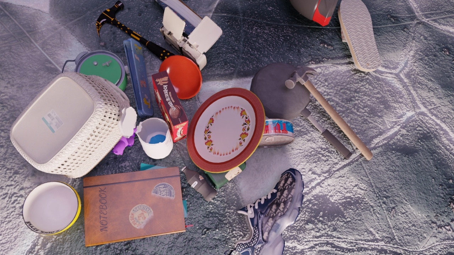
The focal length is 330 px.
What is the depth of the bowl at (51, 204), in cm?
74.8
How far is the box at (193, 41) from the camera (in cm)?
85.8
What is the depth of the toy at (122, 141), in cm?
82.1
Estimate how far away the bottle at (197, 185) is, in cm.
82.6
